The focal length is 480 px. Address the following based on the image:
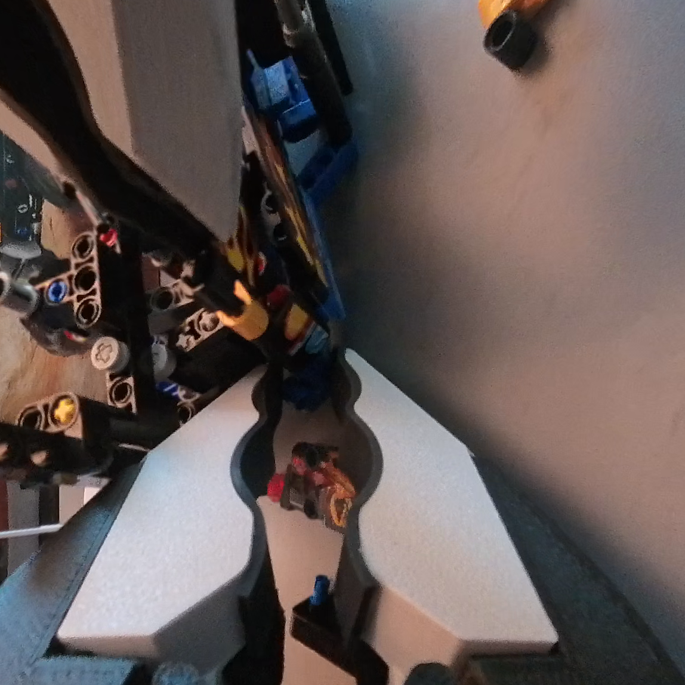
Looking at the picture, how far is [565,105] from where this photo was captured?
10.8 cm

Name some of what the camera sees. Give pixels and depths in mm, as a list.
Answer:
- black connector (511,44): 112 mm
- grey table (635,340): 90 mm

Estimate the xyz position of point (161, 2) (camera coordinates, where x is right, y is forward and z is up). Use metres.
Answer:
(-0.019, 0.054, 0.033)

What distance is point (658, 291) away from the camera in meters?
0.089

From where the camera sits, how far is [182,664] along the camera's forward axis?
57 millimetres

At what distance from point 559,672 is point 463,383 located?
0.223ft

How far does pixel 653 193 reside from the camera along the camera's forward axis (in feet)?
0.304

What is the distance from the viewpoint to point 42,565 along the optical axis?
0.065 m

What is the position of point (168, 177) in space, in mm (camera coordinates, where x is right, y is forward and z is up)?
(-24, 69, 21)

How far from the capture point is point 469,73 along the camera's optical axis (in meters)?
0.128

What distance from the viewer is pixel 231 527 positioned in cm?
7.5

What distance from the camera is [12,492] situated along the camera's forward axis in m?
1.190
